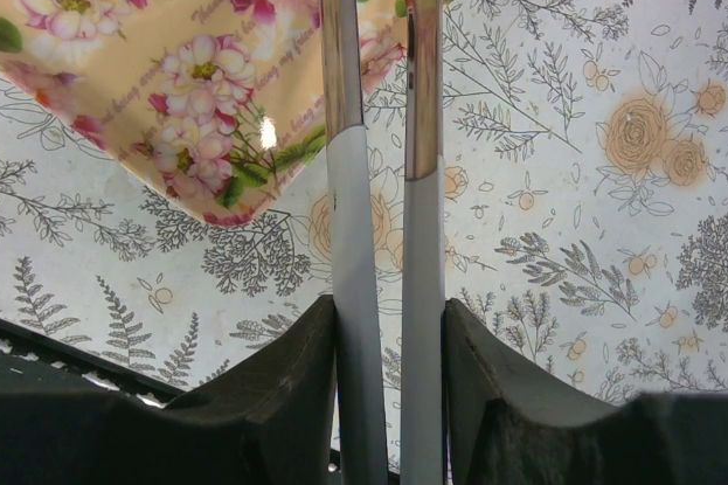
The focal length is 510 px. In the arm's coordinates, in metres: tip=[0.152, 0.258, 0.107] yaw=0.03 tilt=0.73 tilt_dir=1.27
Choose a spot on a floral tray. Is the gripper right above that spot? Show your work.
Floral tray: at (164, 50)
Spot straight below the gripper: (391, 310)
Offset right in the image ≈ -0.069 m
Offset up in the image ≈ 0.087 m
Image right, in the arm's axes = (cos(yaw), sin(yaw)) = (cos(0.03), sin(0.03)) = (1.000, 0.030)
Image up, in the arm's axes = (-sin(yaw), cos(yaw)) = (-0.030, 1.000)
Move = offset right × image right + offset up × image up = -0.069 × (1.000, 0.030) + 0.087 × (-0.030, 1.000) = (-0.072, 0.085) m
Goal = tip + move = (0.152, 0.258) + (-0.072, 0.085) = (0.080, 0.343) m
Distance to move = √((-0.072)² + 0.085²) = 0.111 m
Lined up (within 0.02 m)? 0.111 ≥ 0.02, so no
